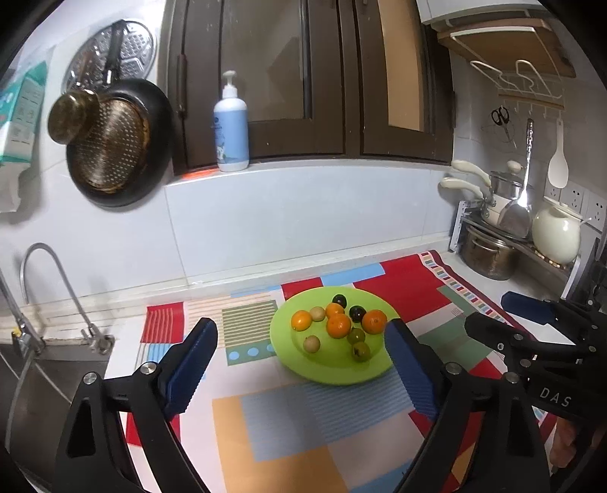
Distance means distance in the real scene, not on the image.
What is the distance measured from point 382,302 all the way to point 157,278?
440 millimetres

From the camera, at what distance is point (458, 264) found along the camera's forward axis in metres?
0.548

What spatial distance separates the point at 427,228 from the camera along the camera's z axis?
1.868ft

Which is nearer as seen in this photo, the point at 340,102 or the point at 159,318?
the point at 159,318

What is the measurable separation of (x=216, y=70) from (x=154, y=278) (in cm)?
42.9

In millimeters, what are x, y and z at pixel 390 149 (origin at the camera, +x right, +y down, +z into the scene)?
(221, -266, 501)

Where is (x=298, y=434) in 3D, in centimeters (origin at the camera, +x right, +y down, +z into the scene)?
(-0.2, 21.1, 21.8)

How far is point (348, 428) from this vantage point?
0.222 m

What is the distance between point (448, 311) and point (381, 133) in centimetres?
42.6

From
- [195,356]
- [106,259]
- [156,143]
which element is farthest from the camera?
[106,259]

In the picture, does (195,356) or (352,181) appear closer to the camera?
(195,356)

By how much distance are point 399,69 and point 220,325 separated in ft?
2.374

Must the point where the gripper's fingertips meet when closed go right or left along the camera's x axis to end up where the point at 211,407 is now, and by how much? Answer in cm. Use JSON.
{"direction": "left", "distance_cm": 11.9}

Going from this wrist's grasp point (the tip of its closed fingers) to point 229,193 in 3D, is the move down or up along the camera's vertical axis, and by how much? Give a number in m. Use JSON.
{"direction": "up", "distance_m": 0.145}

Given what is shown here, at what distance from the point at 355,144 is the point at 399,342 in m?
0.487

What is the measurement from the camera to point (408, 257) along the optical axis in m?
0.554

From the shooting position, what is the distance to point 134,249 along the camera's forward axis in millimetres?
360

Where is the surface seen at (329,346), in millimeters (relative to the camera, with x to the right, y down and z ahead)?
(45, 138, 341)

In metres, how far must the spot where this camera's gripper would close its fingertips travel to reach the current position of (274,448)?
0.202

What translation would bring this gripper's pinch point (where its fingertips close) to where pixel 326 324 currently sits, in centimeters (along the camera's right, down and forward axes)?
(4.0, 7.2, 22.5)

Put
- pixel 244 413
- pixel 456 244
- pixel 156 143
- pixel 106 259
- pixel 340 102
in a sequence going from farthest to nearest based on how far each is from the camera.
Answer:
1. pixel 456 244
2. pixel 340 102
3. pixel 106 259
4. pixel 156 143
5. pixel 244 413

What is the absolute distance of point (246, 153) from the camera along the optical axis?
374mm

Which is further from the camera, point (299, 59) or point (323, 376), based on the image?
point (299, 59)

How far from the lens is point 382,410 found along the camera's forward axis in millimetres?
240

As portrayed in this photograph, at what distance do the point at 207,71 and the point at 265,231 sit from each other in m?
0.347

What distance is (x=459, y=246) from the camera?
58.6 cm

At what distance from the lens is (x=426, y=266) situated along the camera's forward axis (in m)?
0.531
